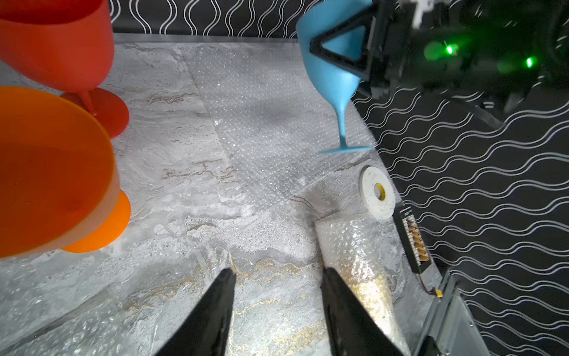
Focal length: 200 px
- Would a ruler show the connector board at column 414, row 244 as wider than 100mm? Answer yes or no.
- No.
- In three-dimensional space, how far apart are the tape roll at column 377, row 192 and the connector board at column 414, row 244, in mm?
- It comes to 148mm.
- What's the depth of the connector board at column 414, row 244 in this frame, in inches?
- Estimated at 19.4in.
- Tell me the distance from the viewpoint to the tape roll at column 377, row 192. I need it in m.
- 0.503m, roughly.
